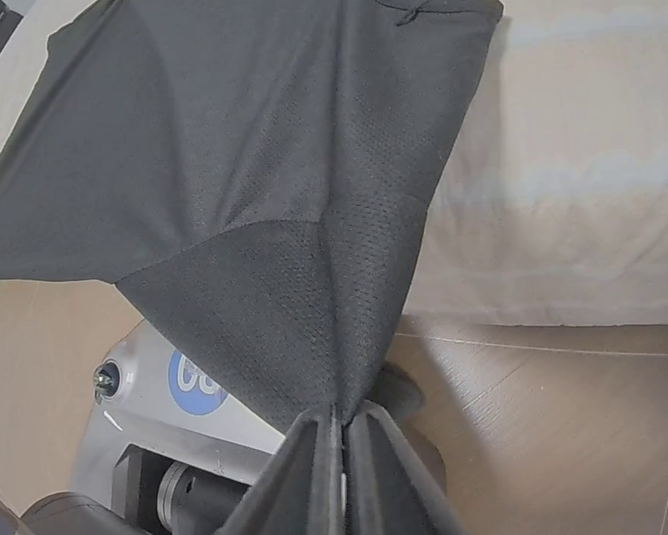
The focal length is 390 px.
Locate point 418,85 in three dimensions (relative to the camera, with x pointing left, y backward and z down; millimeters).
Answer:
(-39, -163, -82)

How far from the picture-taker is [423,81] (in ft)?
0.535

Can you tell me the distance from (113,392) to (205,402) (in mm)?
153

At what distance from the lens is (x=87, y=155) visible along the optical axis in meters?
0.315

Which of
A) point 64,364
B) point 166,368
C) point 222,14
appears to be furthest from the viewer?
point 64,364

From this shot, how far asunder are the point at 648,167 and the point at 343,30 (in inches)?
6.65

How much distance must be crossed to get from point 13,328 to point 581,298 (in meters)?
1.606

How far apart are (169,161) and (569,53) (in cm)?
24.9

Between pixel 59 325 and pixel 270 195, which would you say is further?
pixel 59 325

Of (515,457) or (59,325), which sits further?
(59,325)

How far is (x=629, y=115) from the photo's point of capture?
133 mm

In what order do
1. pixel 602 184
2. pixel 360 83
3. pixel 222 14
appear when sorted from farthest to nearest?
pixel 222 14 → pixel 360 83 → pixel 602 184

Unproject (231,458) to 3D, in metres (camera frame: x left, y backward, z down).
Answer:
(0.098, -0.360, 0.187)

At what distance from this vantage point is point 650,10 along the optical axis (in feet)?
0.429

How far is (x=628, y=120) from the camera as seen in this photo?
0.437 ft

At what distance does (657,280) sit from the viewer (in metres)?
0.180

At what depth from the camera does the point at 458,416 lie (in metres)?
0.522

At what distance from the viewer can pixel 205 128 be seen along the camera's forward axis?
0.237m

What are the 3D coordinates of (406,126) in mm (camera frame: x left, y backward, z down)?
(-32, -159, -60)

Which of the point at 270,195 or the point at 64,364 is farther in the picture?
the point at 64,364

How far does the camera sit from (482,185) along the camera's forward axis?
166mm

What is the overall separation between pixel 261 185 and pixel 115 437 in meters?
0.426
